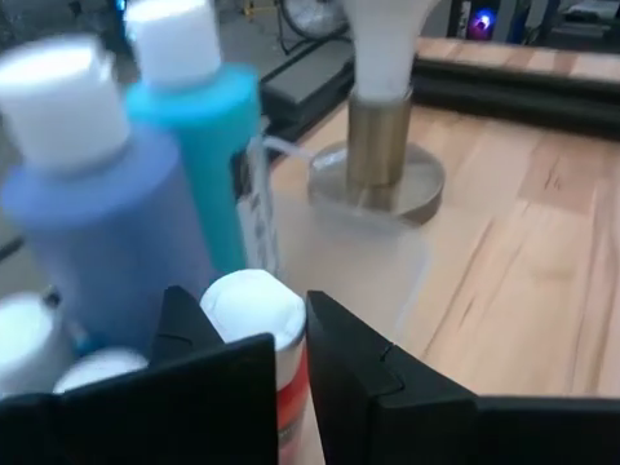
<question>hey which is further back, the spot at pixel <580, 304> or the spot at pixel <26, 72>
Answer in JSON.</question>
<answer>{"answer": "spot at pixel <580, 304>"}</answer>
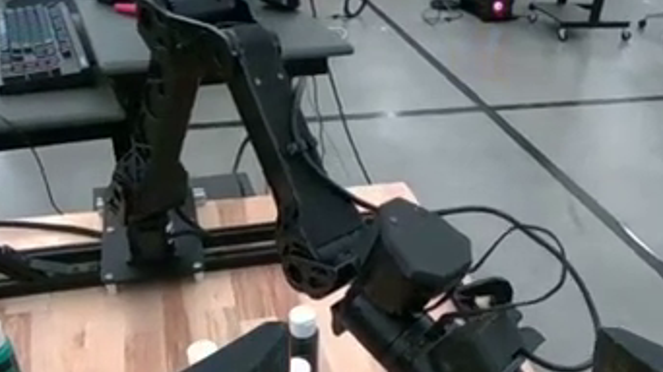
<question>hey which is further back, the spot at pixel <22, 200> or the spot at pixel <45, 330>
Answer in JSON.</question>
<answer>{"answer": "spot at pixel <22, 200>"}</answer>
